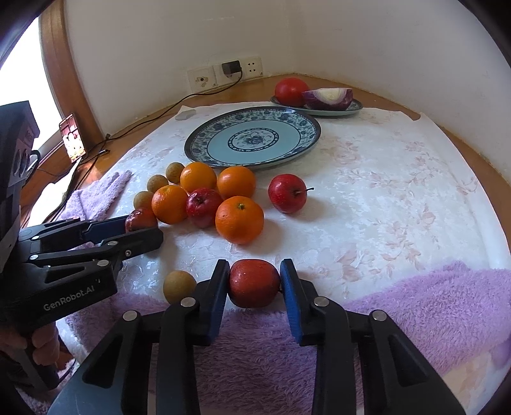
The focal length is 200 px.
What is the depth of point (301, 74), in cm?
60.6
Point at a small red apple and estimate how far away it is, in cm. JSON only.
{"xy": [254, 282], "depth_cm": 10.0}
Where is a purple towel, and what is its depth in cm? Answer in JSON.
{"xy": [399, 306], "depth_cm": 9.1}
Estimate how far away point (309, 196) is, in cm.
17.0
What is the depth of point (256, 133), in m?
0.255
